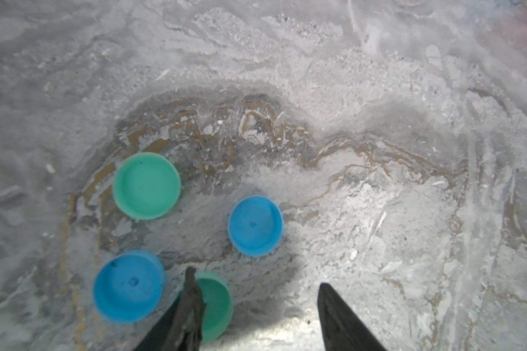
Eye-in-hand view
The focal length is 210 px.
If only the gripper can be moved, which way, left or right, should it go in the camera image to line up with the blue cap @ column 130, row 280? left
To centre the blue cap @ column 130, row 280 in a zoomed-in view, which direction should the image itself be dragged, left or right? right
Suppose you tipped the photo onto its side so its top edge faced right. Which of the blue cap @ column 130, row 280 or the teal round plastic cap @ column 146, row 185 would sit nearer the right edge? the teal round plastic cap
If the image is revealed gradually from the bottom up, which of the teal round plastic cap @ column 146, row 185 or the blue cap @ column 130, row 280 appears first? the blue cap
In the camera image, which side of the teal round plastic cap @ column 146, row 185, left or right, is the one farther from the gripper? left
